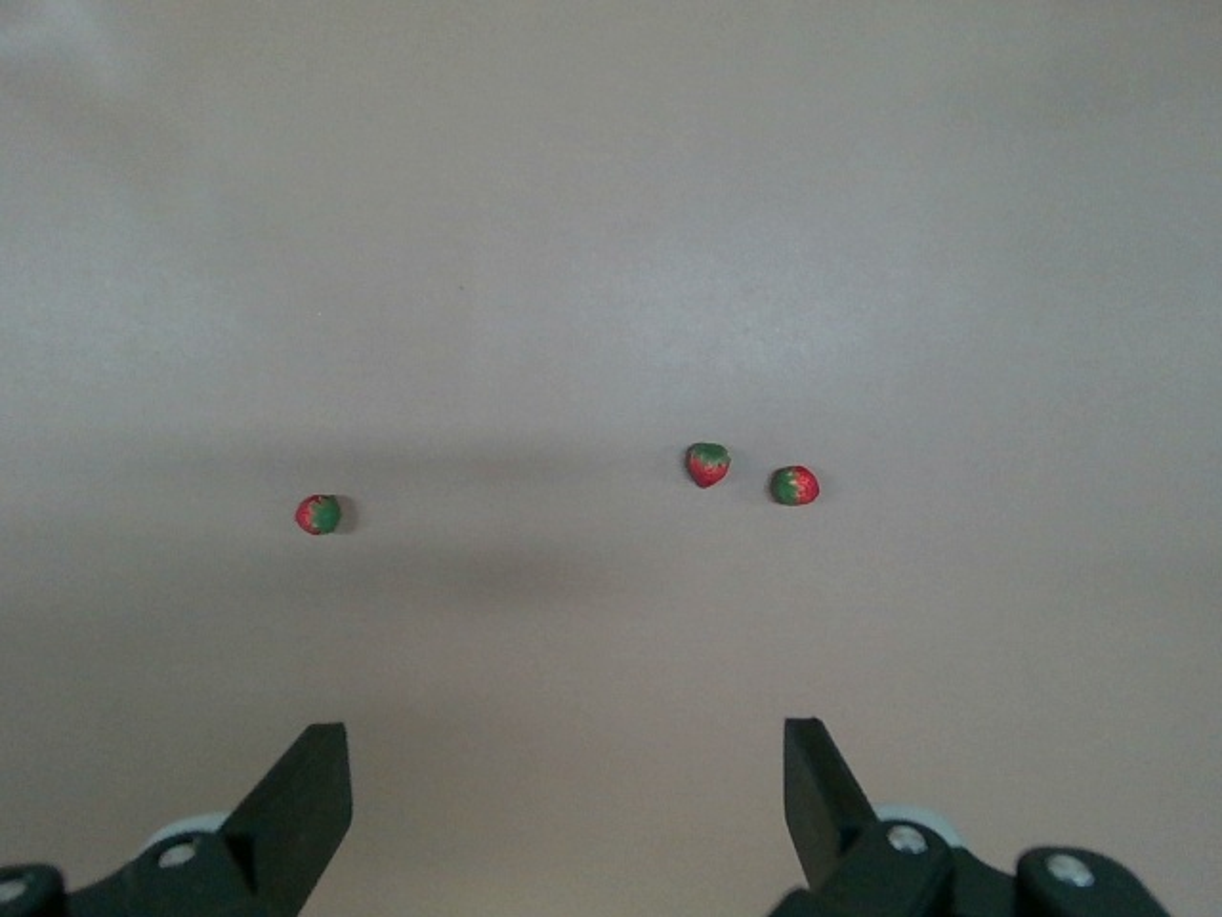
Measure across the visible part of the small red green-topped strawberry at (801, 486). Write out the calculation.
Real span ≈ 3.7 cm
Endpoints: (770, 486), (818, 486)
Span in pixels = 818 - 770 = 48 px
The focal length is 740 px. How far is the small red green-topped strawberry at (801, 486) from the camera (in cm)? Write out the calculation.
Depth = focal length · real span / span in pixels = 740 · 3.7 / 48 = 57.0 cm
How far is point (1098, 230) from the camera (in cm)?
56.8
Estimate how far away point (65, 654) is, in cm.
61.7
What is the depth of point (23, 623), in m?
0.612
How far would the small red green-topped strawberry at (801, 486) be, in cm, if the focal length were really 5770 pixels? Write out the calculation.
Depth = focal length · real span / span in pixels = 5770 · 3.7 / 48 = 444.8 cm
